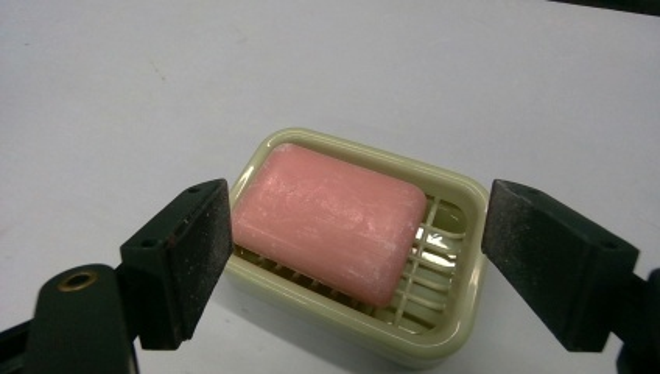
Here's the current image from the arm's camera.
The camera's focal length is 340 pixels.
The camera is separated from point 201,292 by 7.7 centimeters.
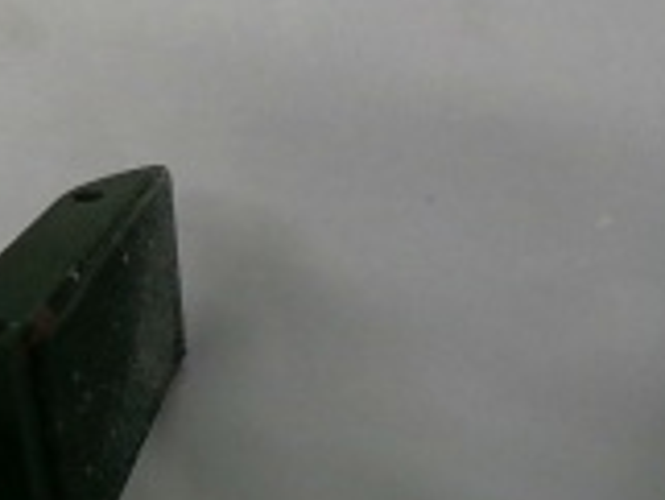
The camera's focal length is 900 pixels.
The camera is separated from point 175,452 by 10.4 centimeters.
